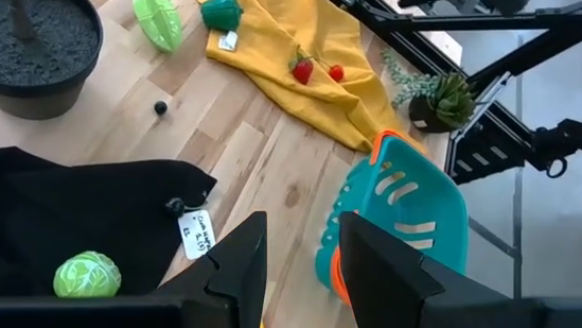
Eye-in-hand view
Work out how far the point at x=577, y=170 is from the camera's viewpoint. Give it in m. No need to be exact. 2.94 m.
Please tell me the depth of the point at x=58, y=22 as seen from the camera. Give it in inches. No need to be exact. 12 in.
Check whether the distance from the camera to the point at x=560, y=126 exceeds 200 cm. No.
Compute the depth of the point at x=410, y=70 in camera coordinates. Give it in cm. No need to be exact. 70 cm.
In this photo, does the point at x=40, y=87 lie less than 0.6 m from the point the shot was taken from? Yes.
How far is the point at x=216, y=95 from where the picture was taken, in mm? 457 mm.
